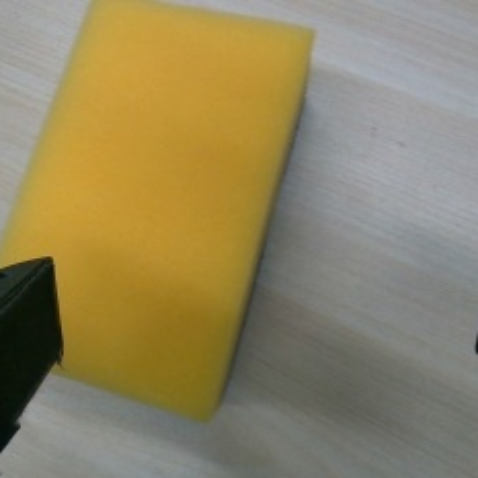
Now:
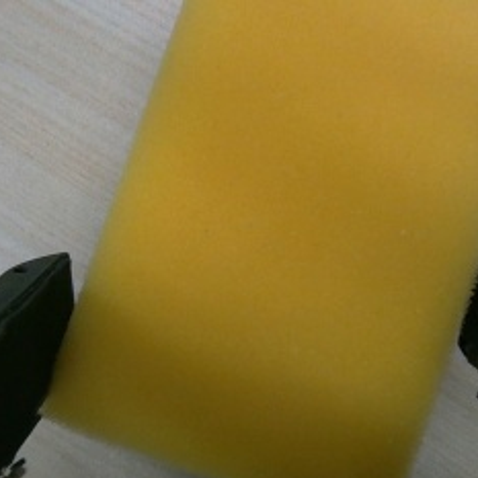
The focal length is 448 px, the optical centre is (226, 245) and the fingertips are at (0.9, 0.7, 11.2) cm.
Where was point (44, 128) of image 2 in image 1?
[1, 171]
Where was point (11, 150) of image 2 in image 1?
out of view
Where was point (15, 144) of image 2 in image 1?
out of view
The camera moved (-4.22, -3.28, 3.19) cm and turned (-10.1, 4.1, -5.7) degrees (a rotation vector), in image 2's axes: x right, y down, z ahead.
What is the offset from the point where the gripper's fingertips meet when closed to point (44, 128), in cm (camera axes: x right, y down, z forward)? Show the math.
Match in image 1: (1, 171)
Lens distortion: small
Corrected for the turn = (1, 171) rotated by (10.1, -4.1, 5.7) degrees = (-40, 55)
Shift in x = -40 - 44 = -84 px
Pixels from centre = -40 - 226 = -266 px
Depth = (focal length * move right - pixels from centre * move ahead) / shift = (448 * (-4.22) - (-266) * 3.19) / (-84) = (-1890.56 - (-848.54)) / (-84) = -1042.02 / (-84) = 12.4 cm
Right of the camera = (x - centre x) * depth / focal length = (44 - 226) * 12.4 / 448 = -5.0 cm
Down from the camera = (y - centre y) * depth / focal length = (128 - 245) * 12.4 / 448 = -3.2 cm
From the fingertips = (right, down, depth) - fingertips = (-5.0, -3.2, 12.4) - (0.9, 0.7, 11.2) = (-5.9, -3.9, 1.2) cm
Would closing now pinch that exact spot? no
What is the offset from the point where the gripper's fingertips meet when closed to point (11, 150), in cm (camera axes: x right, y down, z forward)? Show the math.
Match in image 1: out of view, so can't triangulate
Estimated depth ≈ 12.1 cm
Right of the camera = (x - centre x) * depth / focal length = (11 - 226) * 12.1 / 448 = -5.8 cm
Down from the camera = (y - centre y) * depth / focal length = (150 - 245) * 12.1 / 448 = -2.6 cm
From the fingertips = (right, down, depth) - fingertips = (-5.8, -2.6, 12.1) - (0.9, 0.7, 11.2) = (-6.7, -3.3, 0.9) cm
Would closing now pinch that exact spot? no
